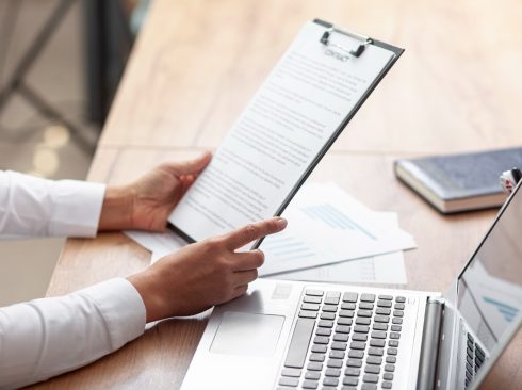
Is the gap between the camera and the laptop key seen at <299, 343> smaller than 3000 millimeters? yes
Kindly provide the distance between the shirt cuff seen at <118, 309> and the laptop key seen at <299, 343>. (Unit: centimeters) Around 22 centimeters, point to point.
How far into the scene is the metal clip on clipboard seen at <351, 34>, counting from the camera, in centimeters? It's roughly 190 centimeters from the lens.
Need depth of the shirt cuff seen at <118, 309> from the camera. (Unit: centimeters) Estimated at 173 centimeters.
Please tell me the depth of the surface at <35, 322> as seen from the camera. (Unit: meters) It's 1.70 meters away.
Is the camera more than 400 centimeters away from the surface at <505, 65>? no
